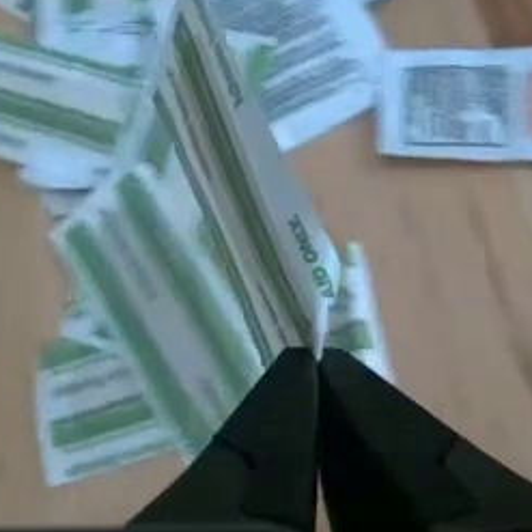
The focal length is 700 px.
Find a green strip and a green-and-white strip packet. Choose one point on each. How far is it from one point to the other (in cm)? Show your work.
Green strip: at (197, 300), depth ≈ 17.2 cm
Green-and-white strip packet: at (102, 429), depth ≈ 17.0 cm
Offset across the image ≈ 3.9 cm
Depth offset = 17.2 − 17.0 = 0.2 cm
Total distance = √(offset across the image² + depth offset²) = √(3.9² + 0.2²) = 3.9 cm
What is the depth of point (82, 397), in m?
0.174
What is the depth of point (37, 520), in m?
0.168
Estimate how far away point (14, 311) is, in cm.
18.6
